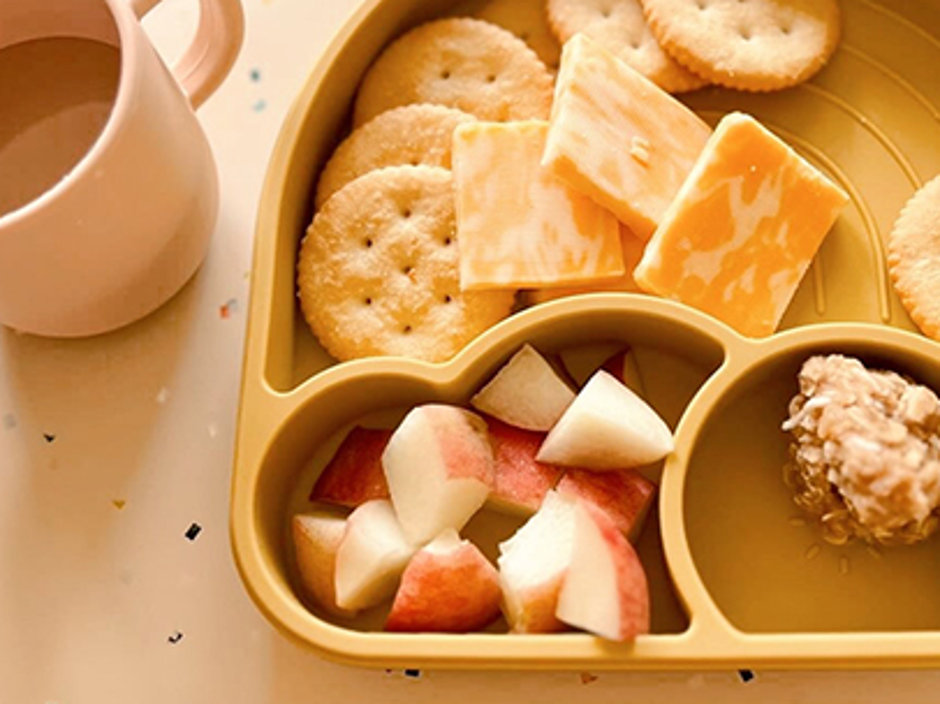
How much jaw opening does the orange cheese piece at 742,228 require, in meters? 0.030 m
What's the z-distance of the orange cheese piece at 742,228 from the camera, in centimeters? 46.8 cm
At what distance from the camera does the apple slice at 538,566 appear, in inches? 17.4 in
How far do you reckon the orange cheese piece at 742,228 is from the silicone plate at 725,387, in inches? 1.4 in
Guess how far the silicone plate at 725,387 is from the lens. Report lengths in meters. 0.454 m
